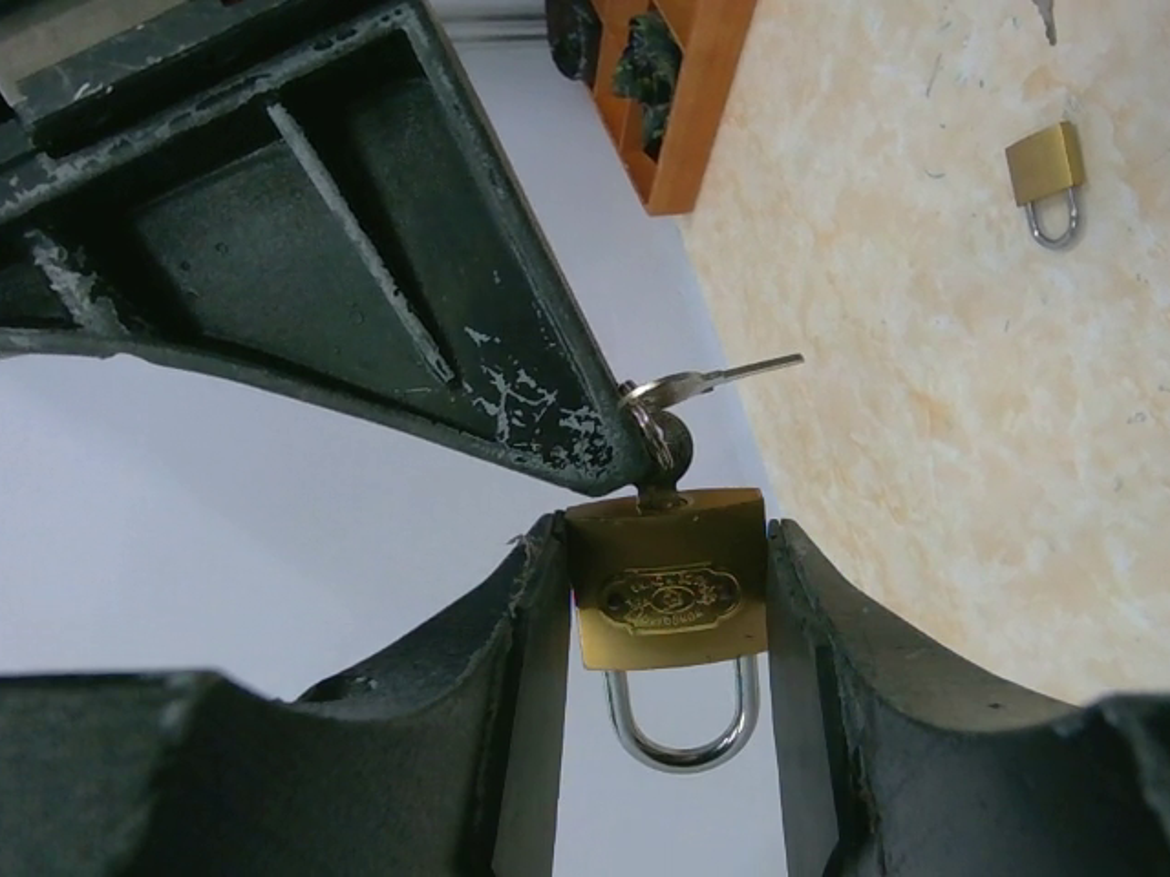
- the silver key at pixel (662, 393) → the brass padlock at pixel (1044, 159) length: 33.4 cm
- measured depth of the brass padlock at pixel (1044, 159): 38.7 cm
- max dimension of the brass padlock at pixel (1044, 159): 5.8 cm
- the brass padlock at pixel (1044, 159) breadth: 3.4 cm
